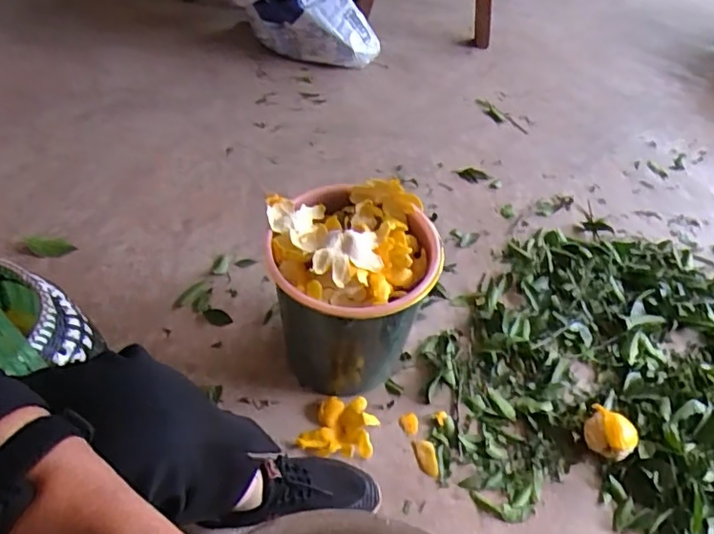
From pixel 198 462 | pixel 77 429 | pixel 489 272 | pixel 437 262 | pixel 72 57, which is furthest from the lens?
pixel 72 57

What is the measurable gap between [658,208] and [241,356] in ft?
2.836

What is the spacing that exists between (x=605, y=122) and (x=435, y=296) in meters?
0.644

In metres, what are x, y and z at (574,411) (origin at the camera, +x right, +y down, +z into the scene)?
(0.319, 0.213, 0.875)

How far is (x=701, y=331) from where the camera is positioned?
98.5cm

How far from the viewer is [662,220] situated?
1166mm

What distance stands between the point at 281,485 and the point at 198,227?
1.781 ft

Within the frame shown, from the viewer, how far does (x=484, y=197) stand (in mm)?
1207

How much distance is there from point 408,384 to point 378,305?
24.7 centimetres

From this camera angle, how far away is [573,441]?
845 mm

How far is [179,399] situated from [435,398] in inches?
21.44

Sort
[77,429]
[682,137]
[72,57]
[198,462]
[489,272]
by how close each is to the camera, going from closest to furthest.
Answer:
1. [77,429]
2. [198,462]
3. [489,272]
4. [72,57]
5. [682,137]

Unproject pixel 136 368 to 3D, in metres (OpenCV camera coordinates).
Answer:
(-0.142, 0.065, 0.383)

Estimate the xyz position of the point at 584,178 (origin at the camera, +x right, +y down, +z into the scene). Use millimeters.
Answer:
(479, -186, 1253)

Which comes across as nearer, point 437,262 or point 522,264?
point 437,262

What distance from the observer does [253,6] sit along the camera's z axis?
136.5 centimetres

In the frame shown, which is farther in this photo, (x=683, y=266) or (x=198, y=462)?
(x=683, y=266)

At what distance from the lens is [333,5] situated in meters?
1.347

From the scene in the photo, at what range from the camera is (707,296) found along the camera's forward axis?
104.2 cm

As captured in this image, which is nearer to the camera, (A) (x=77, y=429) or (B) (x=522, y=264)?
(A) (x=77, y=429)

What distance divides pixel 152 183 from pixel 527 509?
83.1 cm

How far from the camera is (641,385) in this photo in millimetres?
905

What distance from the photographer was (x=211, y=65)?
4.428ft
